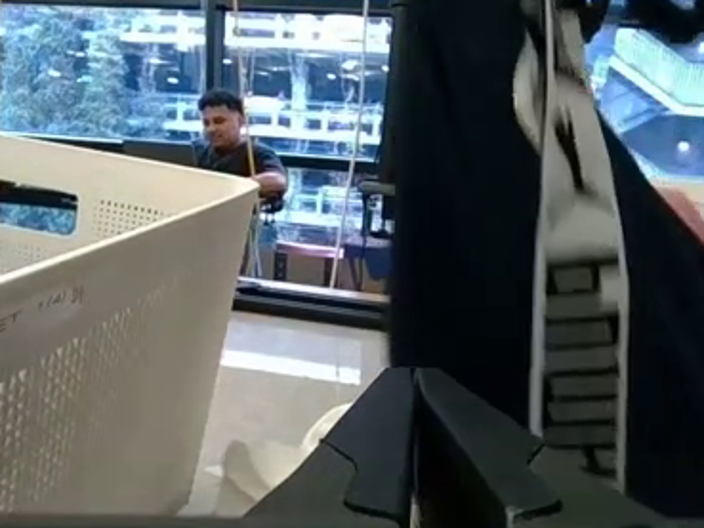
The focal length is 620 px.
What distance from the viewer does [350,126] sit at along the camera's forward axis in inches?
128.95

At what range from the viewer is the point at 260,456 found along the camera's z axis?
11.81 inches

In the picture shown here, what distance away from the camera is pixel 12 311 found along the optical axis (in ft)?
0.44

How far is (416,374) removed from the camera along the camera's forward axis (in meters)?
0.10

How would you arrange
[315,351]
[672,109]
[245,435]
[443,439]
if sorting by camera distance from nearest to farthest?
[443,439], [245,435], [315,351], [672,109]

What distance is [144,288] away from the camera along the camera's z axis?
20.2 cm

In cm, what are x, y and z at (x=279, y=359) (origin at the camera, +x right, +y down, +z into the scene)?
(-7.9, 10.4, 66.7)

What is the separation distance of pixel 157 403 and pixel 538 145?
0.615 ft

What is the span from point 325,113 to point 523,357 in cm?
325.5

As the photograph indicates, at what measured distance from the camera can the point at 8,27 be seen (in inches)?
131.27

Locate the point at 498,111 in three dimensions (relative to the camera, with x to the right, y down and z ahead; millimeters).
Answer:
(32, -33, 138)

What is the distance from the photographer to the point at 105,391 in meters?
0.20

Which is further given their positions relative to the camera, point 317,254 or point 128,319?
point 317,254

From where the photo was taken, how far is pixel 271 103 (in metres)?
3.30

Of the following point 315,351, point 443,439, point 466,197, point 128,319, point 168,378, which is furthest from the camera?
point 315,351

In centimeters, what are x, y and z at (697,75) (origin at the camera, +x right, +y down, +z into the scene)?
(160.4, -87.5, 292.3)

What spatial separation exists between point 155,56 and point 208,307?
3363mm

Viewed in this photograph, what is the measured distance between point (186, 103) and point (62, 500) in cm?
338.4

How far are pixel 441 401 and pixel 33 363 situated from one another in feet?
0.36

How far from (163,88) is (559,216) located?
349.6 cm

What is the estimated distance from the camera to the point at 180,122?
3360 millimetres

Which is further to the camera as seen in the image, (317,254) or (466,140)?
(317,254)

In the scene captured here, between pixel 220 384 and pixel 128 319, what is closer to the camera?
pixel 128 319
